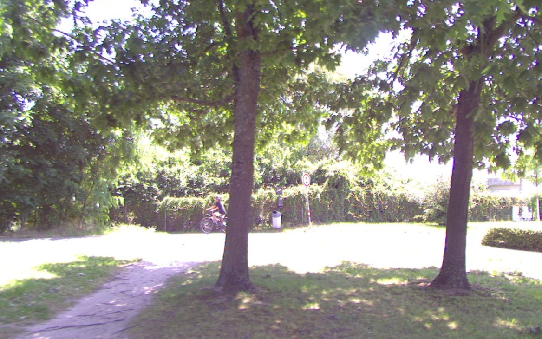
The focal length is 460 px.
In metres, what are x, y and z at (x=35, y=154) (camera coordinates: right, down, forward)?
(-7.62, -0.45, 14.66)

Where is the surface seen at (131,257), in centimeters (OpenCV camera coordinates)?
(-315, 190, 1017)

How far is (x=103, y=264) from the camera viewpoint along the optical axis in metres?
9.22

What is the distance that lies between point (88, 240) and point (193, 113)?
5.16 m

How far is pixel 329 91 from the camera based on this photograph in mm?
9713

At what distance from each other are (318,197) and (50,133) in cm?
1243

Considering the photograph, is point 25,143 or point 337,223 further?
point 337,223

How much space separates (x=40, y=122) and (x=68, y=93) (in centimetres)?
931

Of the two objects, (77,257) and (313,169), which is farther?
(313,169)

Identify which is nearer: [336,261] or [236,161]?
[236,161]

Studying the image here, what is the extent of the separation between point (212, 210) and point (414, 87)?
16.0 meters

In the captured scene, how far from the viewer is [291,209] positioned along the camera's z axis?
70.3 ft

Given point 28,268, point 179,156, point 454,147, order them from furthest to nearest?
point 179,156
point 28,268
point 454,147

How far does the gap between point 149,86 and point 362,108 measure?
5.33m

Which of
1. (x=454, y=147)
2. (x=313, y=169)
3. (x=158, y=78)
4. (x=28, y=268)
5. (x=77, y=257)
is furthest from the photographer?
(x=313, y=169)

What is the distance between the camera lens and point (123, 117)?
738 cm

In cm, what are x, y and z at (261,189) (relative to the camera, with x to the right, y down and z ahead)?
(-44, 92, 2140)

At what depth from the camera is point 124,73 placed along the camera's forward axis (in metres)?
5.77

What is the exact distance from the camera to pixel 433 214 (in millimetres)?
23827

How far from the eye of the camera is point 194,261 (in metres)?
9.94

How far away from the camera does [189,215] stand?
2221 cm

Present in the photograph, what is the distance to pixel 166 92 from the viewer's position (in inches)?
286

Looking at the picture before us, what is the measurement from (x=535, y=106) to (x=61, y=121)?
13.3 m
